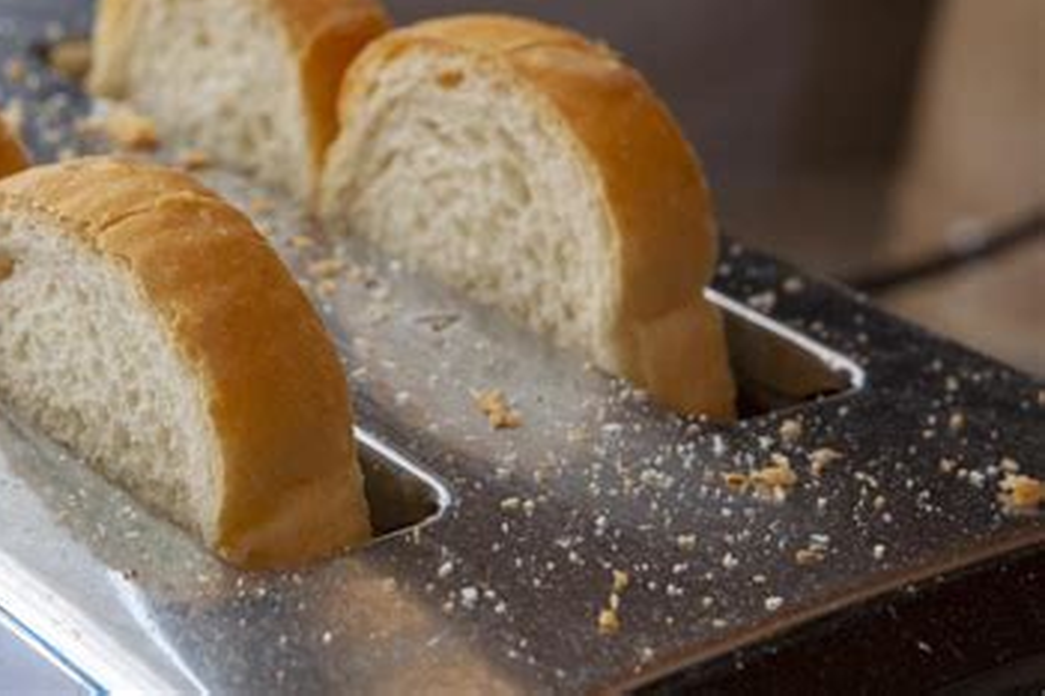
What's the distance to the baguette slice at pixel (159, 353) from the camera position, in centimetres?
~61.0 cm
